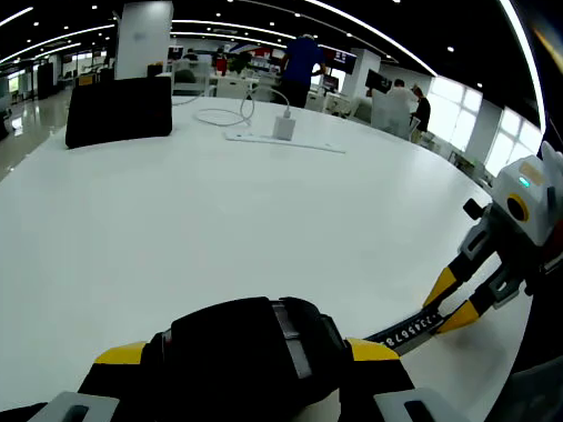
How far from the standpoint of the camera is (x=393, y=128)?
5.114 feet

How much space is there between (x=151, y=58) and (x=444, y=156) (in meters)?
6.803

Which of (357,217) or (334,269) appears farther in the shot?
(357,217)

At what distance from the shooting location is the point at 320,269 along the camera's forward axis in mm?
218

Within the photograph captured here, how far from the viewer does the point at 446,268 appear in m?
0.193

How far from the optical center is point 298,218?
280mm

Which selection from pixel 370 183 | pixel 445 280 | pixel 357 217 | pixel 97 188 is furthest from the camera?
pixel 370 183

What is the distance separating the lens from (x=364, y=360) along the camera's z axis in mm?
78

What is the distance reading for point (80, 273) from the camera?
138mm

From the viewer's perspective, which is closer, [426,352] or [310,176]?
[426,352]

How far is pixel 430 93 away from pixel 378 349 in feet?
22.916

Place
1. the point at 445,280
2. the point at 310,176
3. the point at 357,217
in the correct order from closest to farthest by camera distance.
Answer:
1. the point at 445,280
2. the point at 357,217
3. the point at 310,176

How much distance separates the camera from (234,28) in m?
4.886

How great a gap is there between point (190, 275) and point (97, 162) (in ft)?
0.903

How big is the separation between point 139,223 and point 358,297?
223 mm

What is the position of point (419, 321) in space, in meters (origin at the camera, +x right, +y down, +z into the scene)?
(0.130, 0.097, 0.174)

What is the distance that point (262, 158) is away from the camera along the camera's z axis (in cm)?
40.9

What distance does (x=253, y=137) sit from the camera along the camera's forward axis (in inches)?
19.50

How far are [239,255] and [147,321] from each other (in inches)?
3.92

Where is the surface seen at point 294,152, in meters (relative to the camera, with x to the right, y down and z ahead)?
(0.028, -0.120, 0.476)

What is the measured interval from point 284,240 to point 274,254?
26mm

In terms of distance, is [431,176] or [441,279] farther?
[431,176]

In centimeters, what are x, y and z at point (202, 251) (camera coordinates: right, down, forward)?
(-7.0, 3.6, 20.0)
